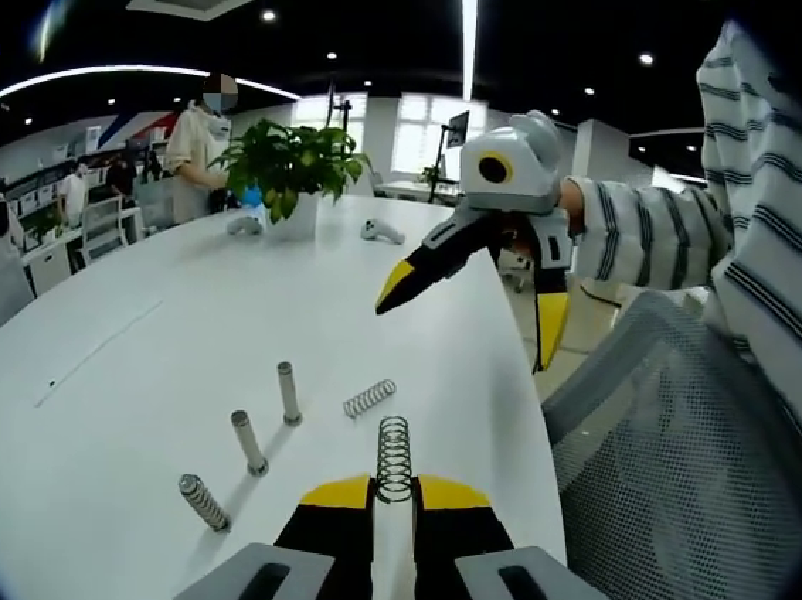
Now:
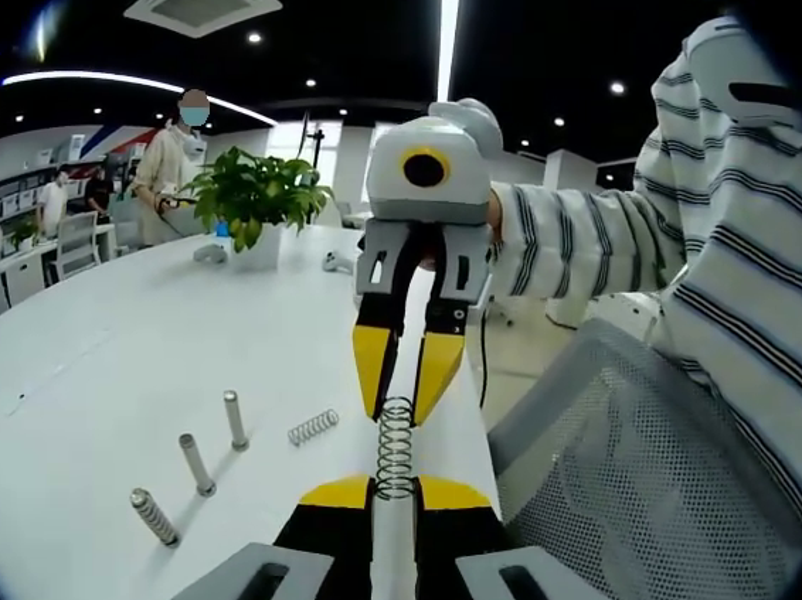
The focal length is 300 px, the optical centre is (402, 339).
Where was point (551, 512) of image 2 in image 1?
[603, 485]
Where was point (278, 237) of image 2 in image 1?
[314, 206]
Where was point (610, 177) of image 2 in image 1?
[642, 149]
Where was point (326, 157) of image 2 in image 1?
[354, 128]
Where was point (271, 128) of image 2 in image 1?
[295, 102]
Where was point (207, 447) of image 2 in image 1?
[260, 424]
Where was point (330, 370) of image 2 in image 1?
[382, 338]
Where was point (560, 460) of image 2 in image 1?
[614, 432]
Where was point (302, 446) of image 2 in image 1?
[358, 418]
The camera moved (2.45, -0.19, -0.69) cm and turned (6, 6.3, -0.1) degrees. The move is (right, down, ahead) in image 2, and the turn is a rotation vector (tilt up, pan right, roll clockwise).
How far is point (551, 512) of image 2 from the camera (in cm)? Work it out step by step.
Same point in image 1: (603, 485)
Lens distortion: too large to triangulate
Estimated depth ≈ 20.6 cm
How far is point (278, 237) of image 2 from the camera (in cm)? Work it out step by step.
Same point in image 1: (314, 206)
Lens distortion: too large to triangulate
Estimated depth ≈ 72.0 cm
